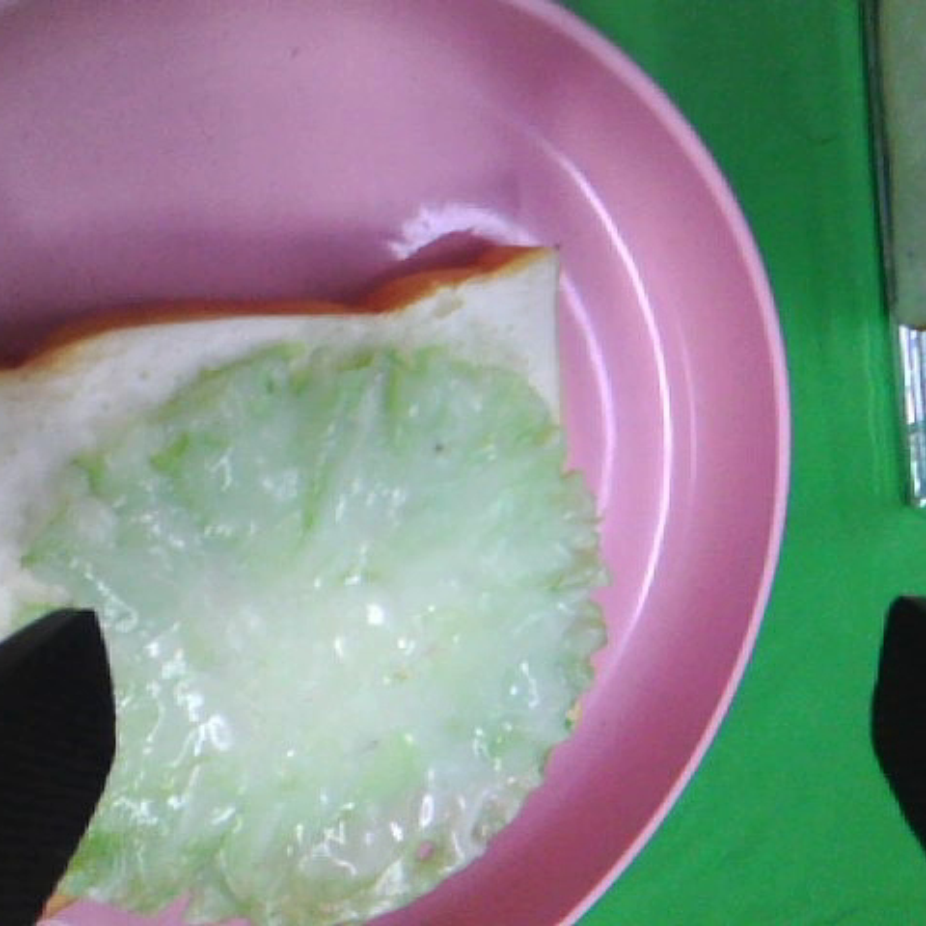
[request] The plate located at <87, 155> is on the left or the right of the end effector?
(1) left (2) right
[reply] 1
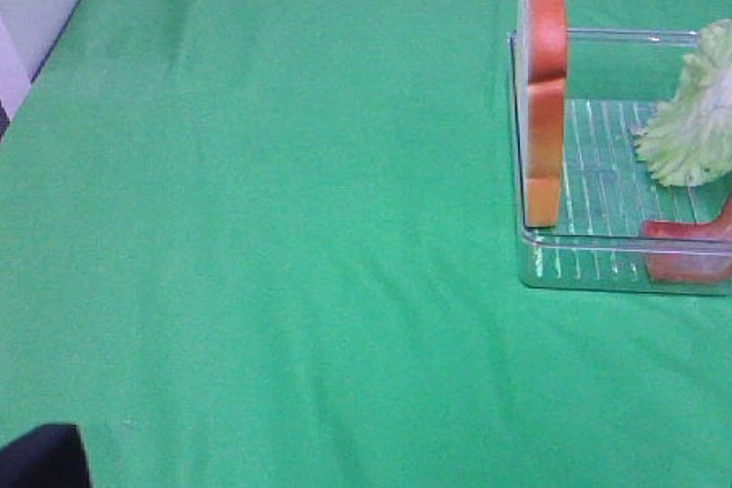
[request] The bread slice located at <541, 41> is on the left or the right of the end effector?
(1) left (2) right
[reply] 2
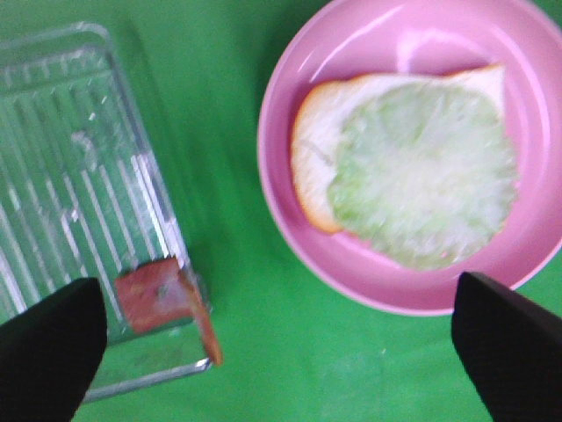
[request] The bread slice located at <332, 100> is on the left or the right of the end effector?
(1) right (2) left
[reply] 1
